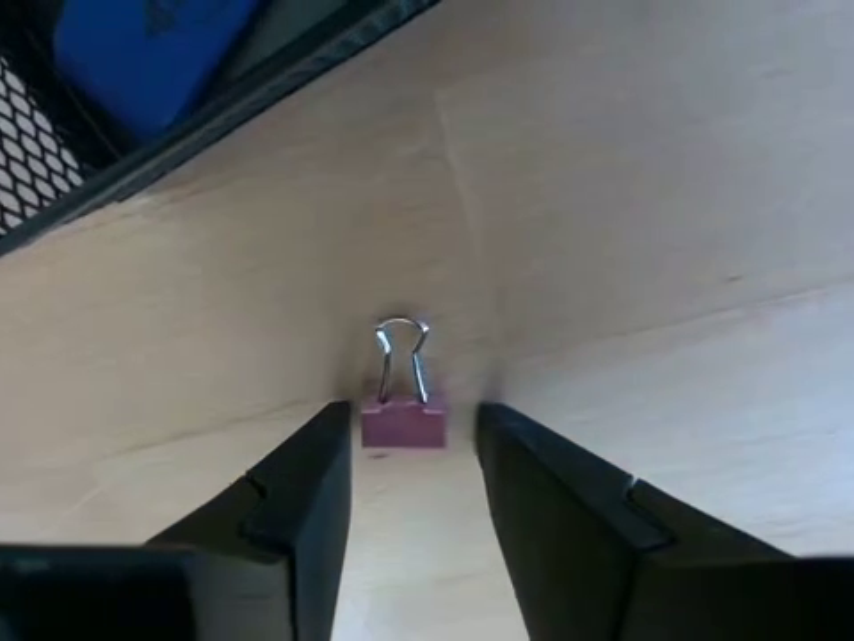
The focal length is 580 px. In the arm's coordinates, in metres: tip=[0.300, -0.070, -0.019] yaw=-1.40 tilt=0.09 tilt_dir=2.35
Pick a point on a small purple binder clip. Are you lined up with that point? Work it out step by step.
Small purple binder clip: at (402, 422)
Where the gripper would land: (403, 427)
Error right in the picture ≈ -0.001 m
Error up in the picture ≈ 0.008 m
Picture right, in the arm's axes = (cos(yaw), sin(yaw)) = (cos(-1.40), sin(-1.40)) = (0.170, -0.985)
Picture up, in the arm's axes = (-sin(yaw), cos(yaw)) = (0.985, 0.170)
Move = error right × picture right + error up × picture up = -0.001 × (0.170, -0.985) + 0.008 × (0.985, 0.170) = (0.008, 0.002) m
Goal = tip + move = (0.300, -0.070) + (0.008, 0.002) = (0.308, -0.068) m
Distance to move = √(0.008² + 0.002²) = 0.008 m
Lined up (within 0.02 m)? 0.008 < 0.02, so yes
